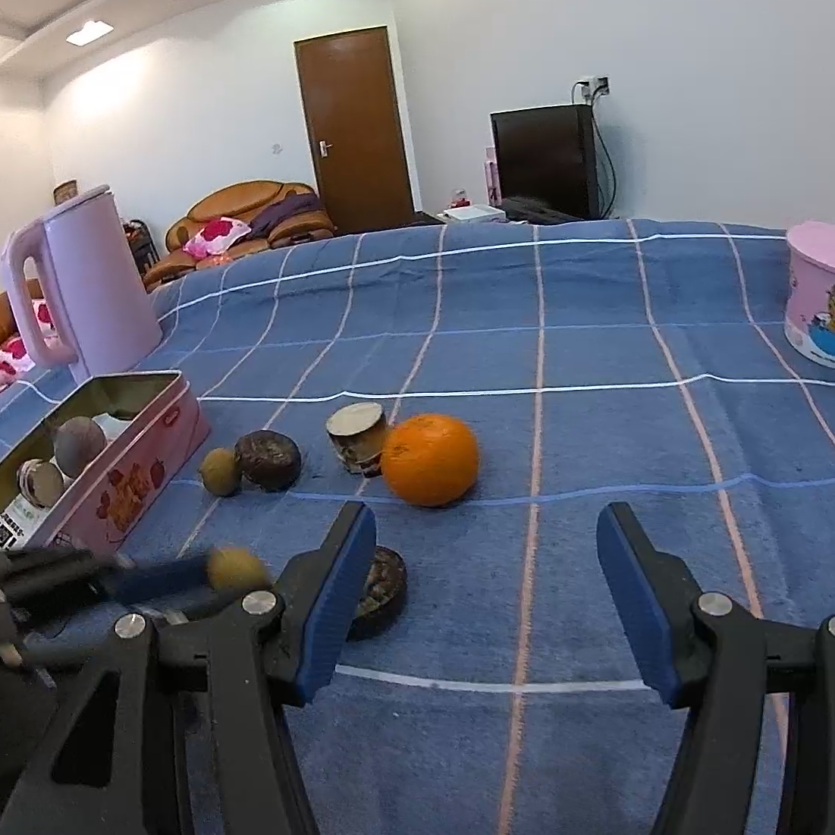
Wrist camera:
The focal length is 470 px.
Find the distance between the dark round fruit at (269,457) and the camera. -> 22.6 centimeters
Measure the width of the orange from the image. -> 4.4 centimeters
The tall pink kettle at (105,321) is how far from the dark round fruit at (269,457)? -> 36.8 centimeters
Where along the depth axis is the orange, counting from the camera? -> 20.1 centimeters
